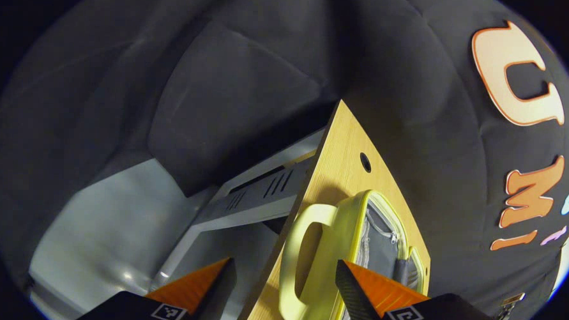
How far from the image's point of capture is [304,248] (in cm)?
20.8

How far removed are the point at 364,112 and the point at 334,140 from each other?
8.99 inches

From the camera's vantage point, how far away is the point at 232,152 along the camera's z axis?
2.416ft

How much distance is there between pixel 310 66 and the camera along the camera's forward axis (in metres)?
0.49

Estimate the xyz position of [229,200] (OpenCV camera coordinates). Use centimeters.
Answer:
(-18.6, 15.4, 65.8)

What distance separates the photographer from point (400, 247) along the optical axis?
0.32 metres

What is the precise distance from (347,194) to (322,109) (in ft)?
1.21

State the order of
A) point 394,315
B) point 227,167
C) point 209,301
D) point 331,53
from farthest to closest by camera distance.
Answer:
1. point 227,167
2. point 331,53
3. point 209,301
4. point 394,315

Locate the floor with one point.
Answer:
(97,225)

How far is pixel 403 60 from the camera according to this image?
0.37 m

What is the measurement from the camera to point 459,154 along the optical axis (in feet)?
1.47

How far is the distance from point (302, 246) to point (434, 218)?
823 millimetres

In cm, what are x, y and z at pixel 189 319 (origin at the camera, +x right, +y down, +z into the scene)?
(-4.3, 7.7, 5.5)

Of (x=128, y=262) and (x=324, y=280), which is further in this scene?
(x=128, y=262)

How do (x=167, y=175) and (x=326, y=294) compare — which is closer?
(x=326, y=294)

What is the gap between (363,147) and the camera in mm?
543

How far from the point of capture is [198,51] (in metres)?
0.41

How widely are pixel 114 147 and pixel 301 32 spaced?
692 mm
